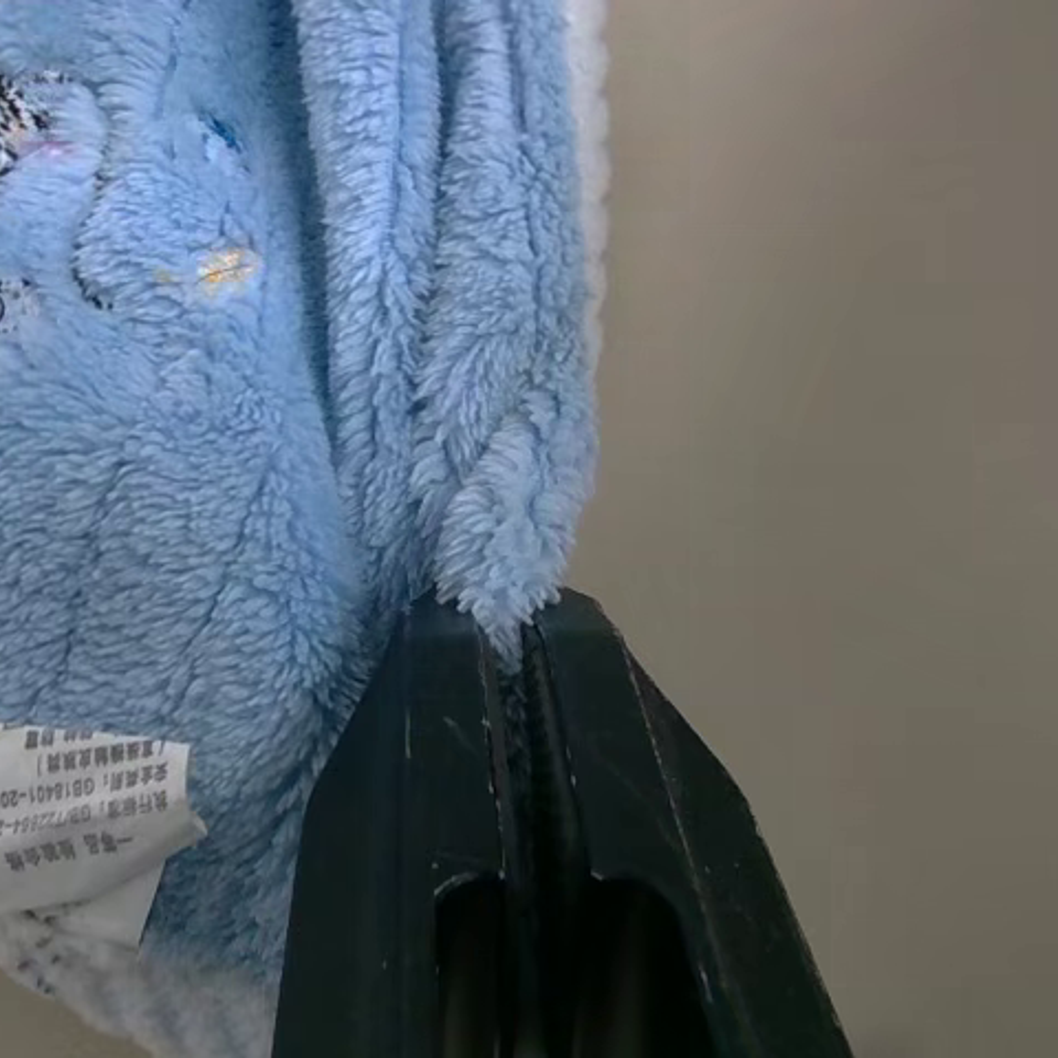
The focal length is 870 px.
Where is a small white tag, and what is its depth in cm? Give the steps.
Pixel: (58, 823)
Endpoints: (55, 931), (73, 731)
Span in pixels = √((73 - 55)² + (931 - 731)²) = 201 px
Physical span ≈ 1.9 cm
Distance = focal length · physical span / span in pixels = 870 · 1.9 / 201 = 8.2 cm
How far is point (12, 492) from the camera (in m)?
0.082
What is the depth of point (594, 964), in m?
0.063
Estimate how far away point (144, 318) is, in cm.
8.8
